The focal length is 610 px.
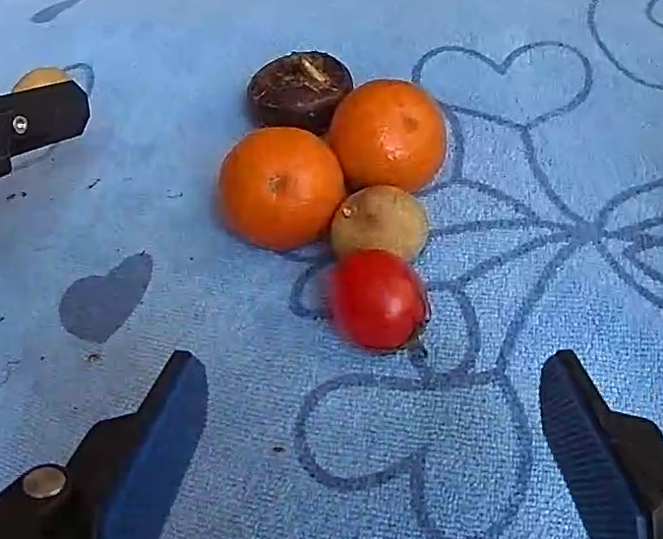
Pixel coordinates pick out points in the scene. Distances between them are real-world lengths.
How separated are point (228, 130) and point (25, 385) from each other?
0.417 feet

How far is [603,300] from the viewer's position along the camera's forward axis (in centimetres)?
16.5

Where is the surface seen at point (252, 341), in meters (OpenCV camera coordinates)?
(-0.023, 0.021, 0.177)

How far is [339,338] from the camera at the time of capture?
17.3cm

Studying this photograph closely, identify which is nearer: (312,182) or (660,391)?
(660,391)

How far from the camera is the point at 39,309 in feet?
0.636

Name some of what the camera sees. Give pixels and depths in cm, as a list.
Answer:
- red tomato (377, 300): 15.5 cm
- small tan fruit (382, 225): 17.1 cm
- dark brown fruit (297, 89): 21.9 cm

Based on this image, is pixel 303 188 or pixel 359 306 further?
pixel 303 188

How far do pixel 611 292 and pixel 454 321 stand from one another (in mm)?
48

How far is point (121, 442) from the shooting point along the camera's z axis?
0.086m

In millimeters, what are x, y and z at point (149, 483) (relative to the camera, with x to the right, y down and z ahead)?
(-28, 33, 86)

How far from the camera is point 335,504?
0.143 meters

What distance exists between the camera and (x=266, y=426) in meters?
0.159

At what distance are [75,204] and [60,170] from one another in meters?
0.026

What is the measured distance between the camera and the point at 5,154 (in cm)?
12.1

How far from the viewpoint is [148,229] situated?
0.693ft

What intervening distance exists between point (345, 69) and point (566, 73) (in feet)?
0.310

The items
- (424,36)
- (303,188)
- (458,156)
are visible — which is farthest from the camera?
(424,36)
